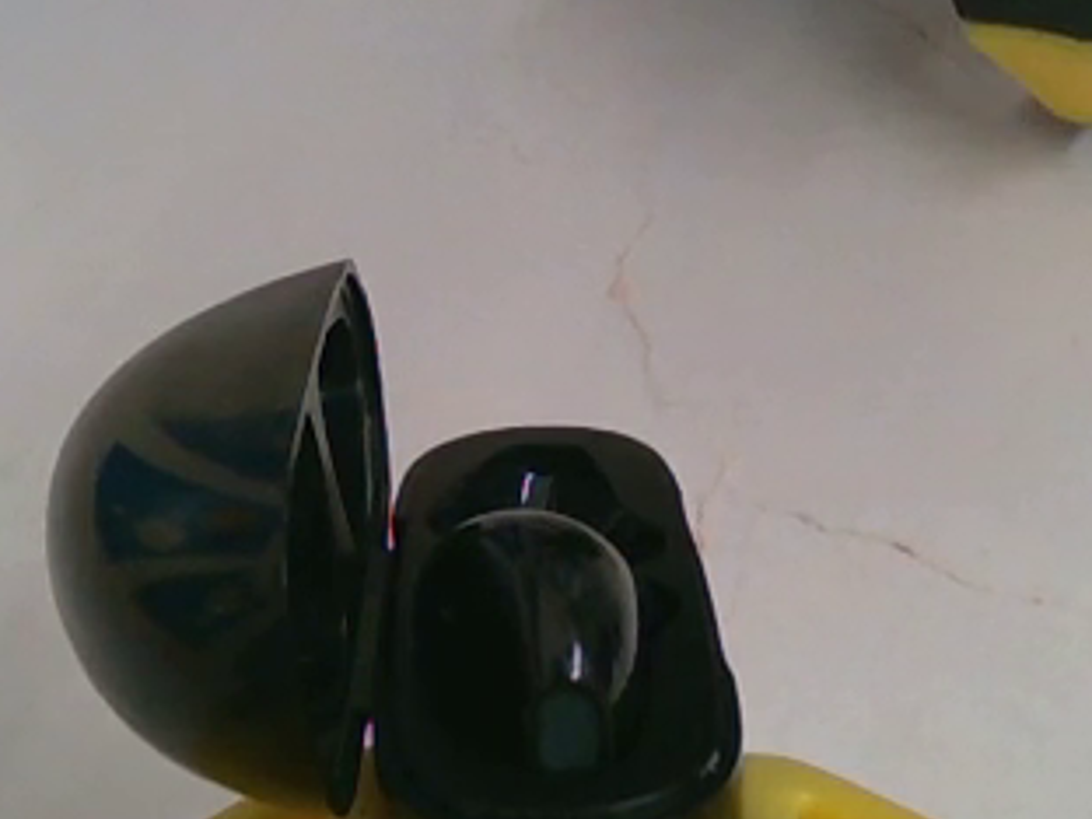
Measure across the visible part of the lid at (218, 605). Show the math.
Physical span ≈ 3.0 cm
Opposite edges: (218, 306), (218, 782)
Apparent span = 782 − 306 = 476 px
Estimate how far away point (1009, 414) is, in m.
0.253
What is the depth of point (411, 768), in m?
0.070
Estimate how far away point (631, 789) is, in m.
0.068
